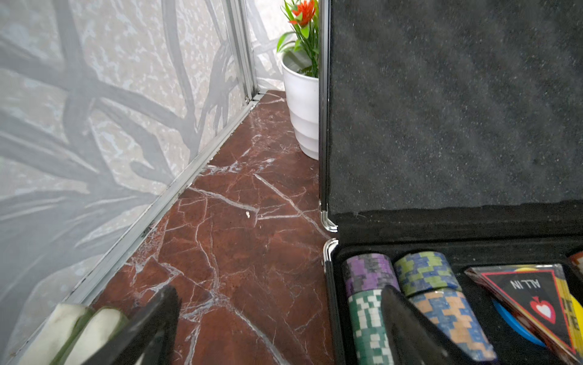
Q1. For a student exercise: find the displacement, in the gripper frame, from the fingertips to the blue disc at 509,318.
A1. 16.4 cm right; 6.7 cm down; 3.1 cm forward

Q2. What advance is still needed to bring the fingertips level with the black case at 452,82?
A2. approx. 10.3 cm

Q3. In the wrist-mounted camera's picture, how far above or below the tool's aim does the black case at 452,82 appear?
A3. 8.1 cm up

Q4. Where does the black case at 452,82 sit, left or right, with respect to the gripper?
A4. right

